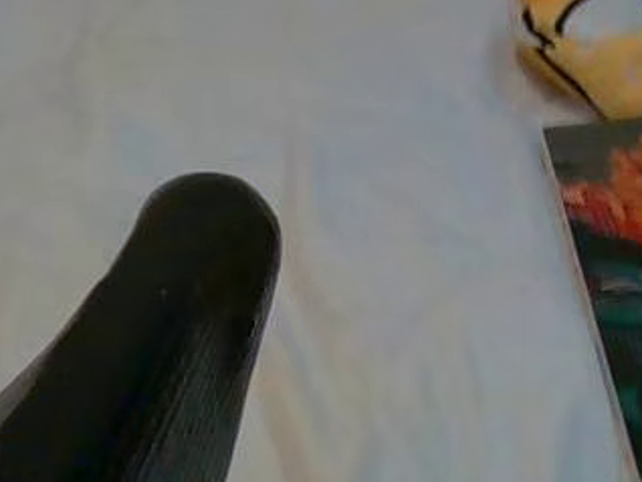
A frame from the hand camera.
Could you figure out which of the surface at x=295, y=63 and the surface at x=489, y=384 is farther away?
The surface at x=295, y=63.
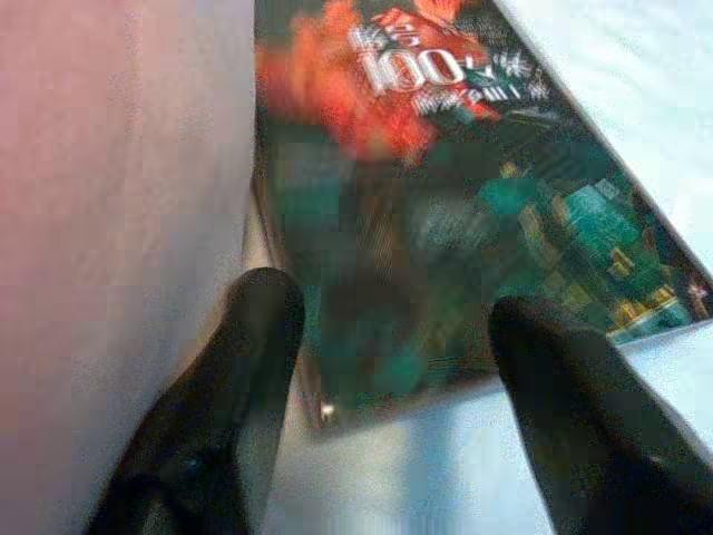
Could you figure out which of the surface at x=324, y=385 and the dark book located at x=446, y=200 is farther away?
The dark book located at x=446, y=200.
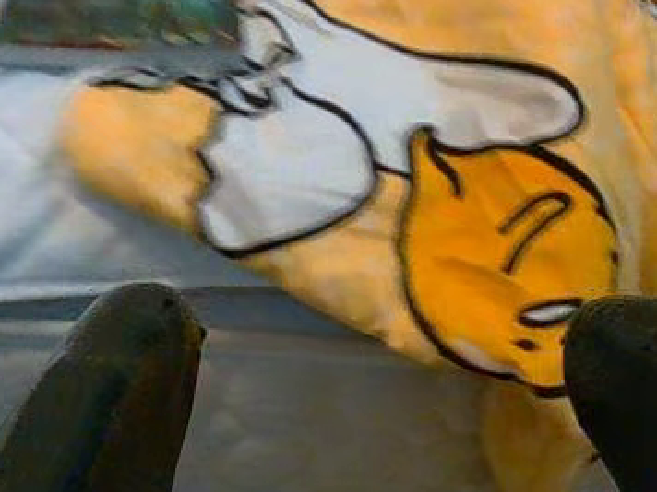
Could you figure out which of the surface at x=388, y=65 and the hanging blanket located at x=497, y=187 is farther away?
The surface at x=388, y=65.
